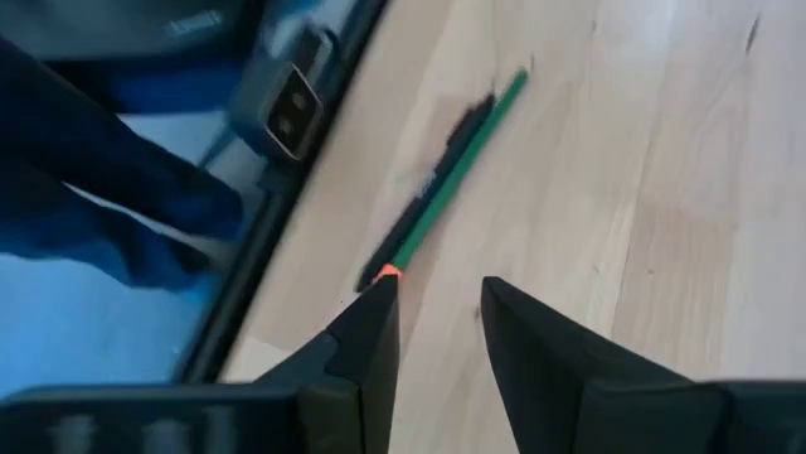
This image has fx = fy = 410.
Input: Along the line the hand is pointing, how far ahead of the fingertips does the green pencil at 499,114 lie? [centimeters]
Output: 16.3
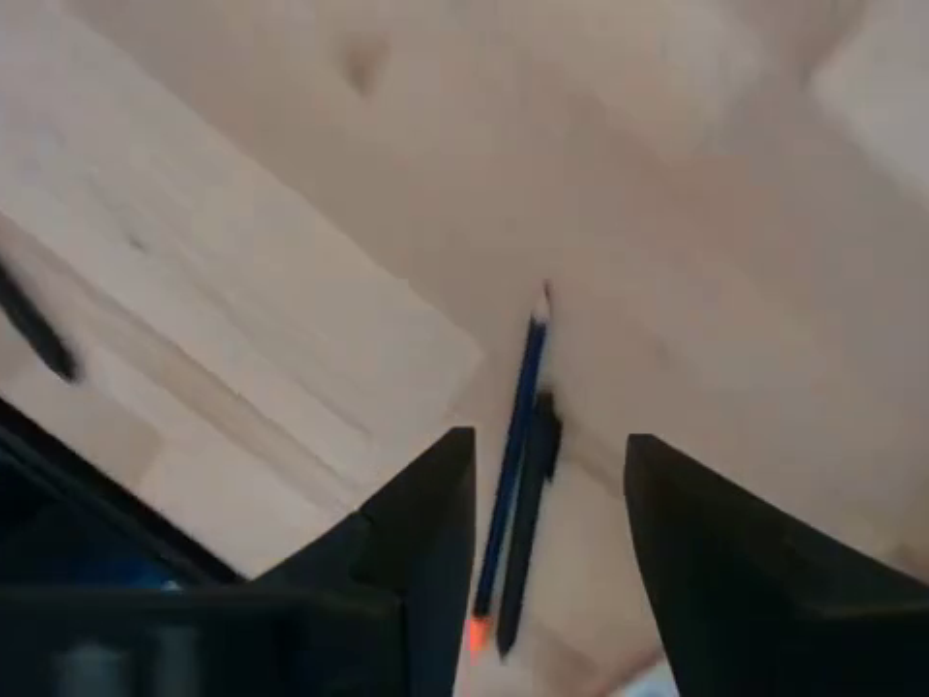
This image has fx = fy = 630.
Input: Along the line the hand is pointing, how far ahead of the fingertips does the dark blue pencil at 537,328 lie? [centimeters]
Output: 13.7
